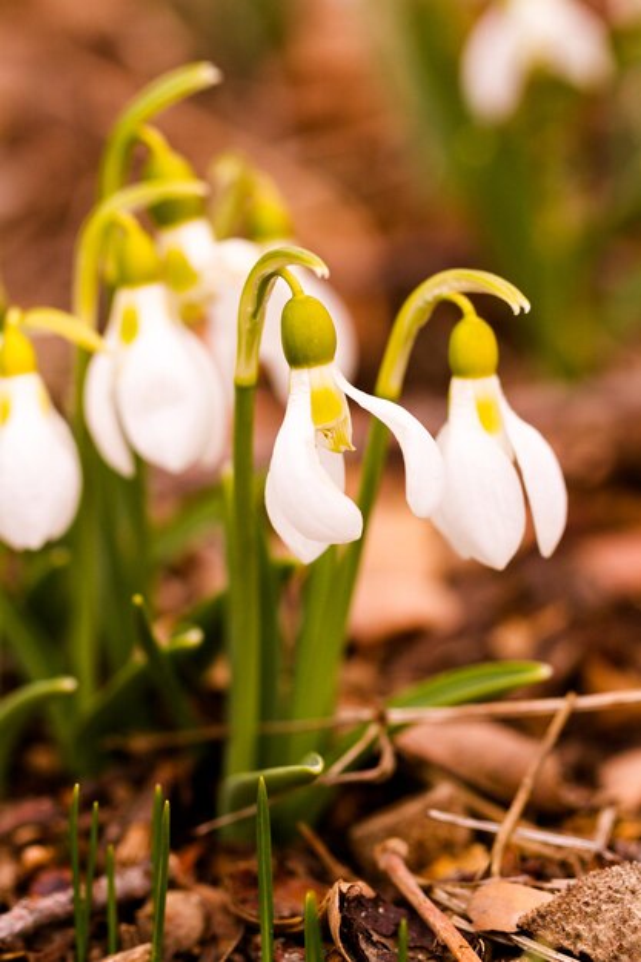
The snowdrop flower at pixel <328, 437> vs the fallen leaf on ground at pixel <488, 759>, which is nearer the lens? -> The snowdrop flower
Please report the distance between the lens and the narrow green leaf at pixel <471, 684>. Use meters. -> 0.214 metres
Longest visible extent of the thin stick on ground at pixel <529, 784>? Use meters. -> 0.023 metres
Length of the snowdrop flower at pixel <328, 437> (longest side)? Use meters. -> 0.025 metres
How long is the white snowdrop petal at pixel <478, 487> please? Use meters. -> 0.020 metres
Give the 3D distance separating the narrow green leaf at pixel <471, 684> and the thin stick on ground at pixel <529, 784>. Use meters. -> 0.014 metres
